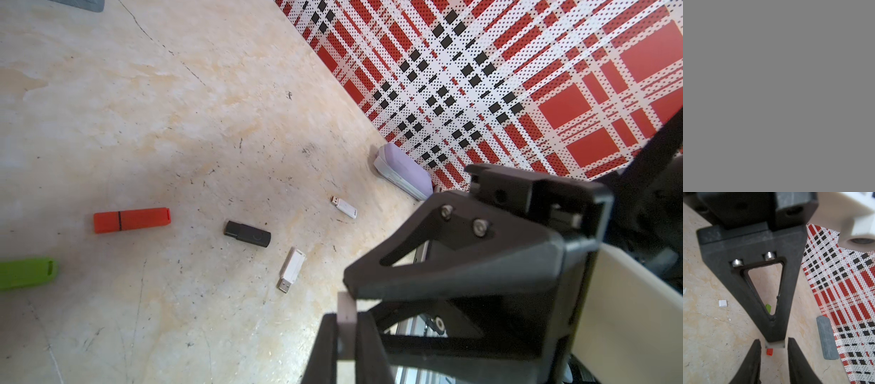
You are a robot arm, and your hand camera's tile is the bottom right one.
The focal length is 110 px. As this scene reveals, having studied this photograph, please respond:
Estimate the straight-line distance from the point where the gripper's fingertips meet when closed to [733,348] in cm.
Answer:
20.7

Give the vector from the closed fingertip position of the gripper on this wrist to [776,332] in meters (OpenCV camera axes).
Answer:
(0.002, -0.016, -0.009)

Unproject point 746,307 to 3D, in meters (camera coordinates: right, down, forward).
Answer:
(-0.024, 0.013, 0.078)

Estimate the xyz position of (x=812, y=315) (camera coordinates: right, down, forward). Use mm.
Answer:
(157, 120, 522)

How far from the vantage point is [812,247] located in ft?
2.145

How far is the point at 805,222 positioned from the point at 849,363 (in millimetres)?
695

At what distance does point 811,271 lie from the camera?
2.207 feet

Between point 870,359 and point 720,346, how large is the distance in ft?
1.999

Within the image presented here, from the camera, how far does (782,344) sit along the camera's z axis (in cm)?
9.5

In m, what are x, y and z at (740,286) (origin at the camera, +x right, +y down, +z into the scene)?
(-0.027, -0.001, 0.072)

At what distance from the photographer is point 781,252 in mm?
66

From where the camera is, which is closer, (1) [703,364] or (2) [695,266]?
(1) [703,364]

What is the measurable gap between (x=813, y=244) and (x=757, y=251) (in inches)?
26.10

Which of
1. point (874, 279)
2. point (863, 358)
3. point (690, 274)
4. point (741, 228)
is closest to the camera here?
point (741, 228)

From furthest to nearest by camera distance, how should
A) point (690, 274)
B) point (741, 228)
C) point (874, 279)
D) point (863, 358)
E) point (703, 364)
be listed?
point (863, 358), point (874, 279), point (690, 274), point (703, 364), point (741, 228)

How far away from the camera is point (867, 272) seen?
1.589ft

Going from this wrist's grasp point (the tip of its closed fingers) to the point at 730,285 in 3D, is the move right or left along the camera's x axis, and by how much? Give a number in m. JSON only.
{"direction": "left", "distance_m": 0.028}

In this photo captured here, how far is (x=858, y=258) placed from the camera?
501 mm

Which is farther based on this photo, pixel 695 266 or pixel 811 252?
pixel 811 252

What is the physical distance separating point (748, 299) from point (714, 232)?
0.143 ft

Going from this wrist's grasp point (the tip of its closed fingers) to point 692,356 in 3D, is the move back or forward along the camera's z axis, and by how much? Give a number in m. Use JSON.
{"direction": "forward", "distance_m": 0.106}

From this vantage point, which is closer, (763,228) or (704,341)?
(763,228)

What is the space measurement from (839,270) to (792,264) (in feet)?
1.893

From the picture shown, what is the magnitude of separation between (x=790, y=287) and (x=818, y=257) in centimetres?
62.2

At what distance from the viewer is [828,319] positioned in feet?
1.732

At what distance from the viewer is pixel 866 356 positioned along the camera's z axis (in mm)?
501

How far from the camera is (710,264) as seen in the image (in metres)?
0.063
